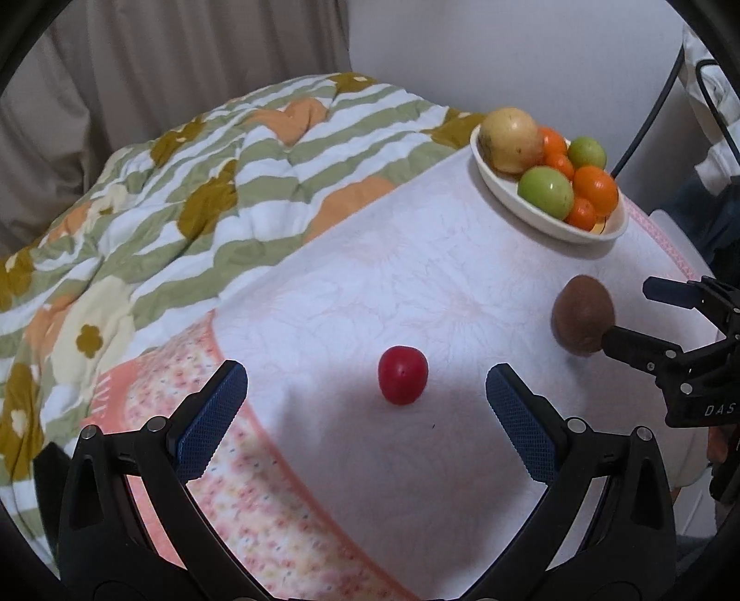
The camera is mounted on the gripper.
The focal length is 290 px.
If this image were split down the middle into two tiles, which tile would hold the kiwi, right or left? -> Right.
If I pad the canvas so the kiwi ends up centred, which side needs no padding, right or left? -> Left.
